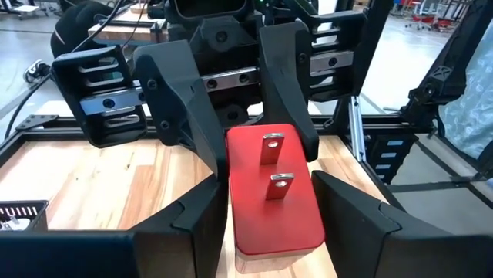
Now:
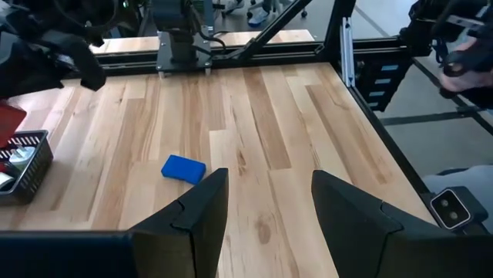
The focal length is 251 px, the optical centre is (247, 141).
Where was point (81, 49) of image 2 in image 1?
moved
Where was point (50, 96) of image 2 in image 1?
[54, 158]
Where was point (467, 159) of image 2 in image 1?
hidden
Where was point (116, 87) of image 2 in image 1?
[125, 153]
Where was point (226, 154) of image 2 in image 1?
hidden
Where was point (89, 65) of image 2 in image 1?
moved
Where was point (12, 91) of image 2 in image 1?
moved
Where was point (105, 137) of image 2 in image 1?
[109, 207]
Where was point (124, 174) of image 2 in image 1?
hidden
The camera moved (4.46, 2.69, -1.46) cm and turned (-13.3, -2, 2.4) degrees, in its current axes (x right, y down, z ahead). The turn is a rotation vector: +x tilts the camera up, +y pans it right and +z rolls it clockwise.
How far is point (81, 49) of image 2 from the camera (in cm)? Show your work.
In image 1: it moved, so can't triangulate
Depth ~ 22.9 cm
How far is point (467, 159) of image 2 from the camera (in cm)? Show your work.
In image 1: hidden, so can't triangulate
Depth ~ 153.1 cm
